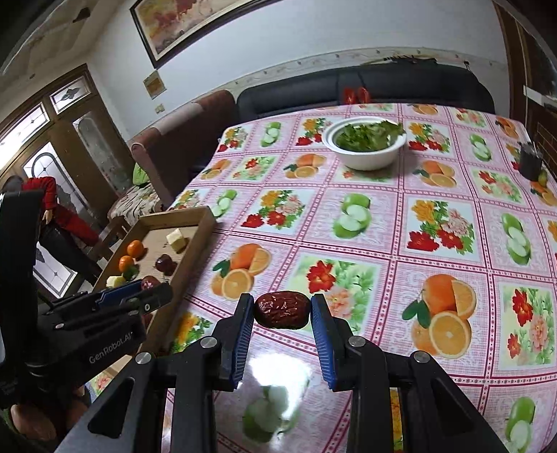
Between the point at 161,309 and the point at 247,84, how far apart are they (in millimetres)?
1949

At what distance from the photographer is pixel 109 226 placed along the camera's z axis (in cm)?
161.0

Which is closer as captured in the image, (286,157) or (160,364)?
(160,364)

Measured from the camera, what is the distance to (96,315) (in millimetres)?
95

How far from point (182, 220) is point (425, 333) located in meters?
0.42

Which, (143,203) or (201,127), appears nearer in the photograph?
(201,127)

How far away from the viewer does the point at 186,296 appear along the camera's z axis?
0.28 metres

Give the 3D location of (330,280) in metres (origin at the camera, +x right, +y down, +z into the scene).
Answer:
(0.058, 0.059, 0.235)

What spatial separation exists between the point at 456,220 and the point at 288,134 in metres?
0.41

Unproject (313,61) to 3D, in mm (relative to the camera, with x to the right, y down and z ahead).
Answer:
(252, -1249, 1321)

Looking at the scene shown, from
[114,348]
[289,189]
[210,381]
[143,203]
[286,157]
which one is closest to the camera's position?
[210,381]

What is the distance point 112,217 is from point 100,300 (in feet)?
8.80

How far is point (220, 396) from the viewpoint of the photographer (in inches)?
6.56

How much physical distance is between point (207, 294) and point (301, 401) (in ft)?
0.59

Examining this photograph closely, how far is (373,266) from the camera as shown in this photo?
8.99 inches

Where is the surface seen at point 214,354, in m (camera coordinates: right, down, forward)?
(-0.024, 0.047, 0.070)

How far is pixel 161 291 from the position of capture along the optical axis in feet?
0.56

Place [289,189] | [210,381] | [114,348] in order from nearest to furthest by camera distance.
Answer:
[210,381] → [114,348] → [289,189]

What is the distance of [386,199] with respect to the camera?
11.53 inches

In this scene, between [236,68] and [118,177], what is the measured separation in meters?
2.41

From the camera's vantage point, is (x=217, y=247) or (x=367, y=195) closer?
(x=367, y=195)

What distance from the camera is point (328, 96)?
1.26 metres

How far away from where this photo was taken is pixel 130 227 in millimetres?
1679
